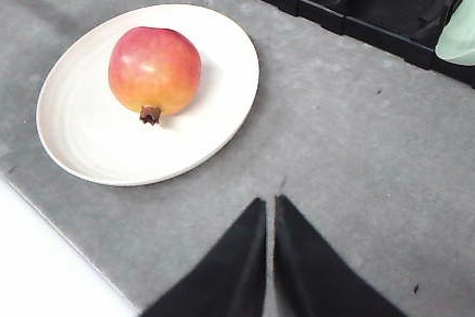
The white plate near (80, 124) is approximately 201 mm in width.
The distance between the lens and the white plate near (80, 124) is 448 mm.
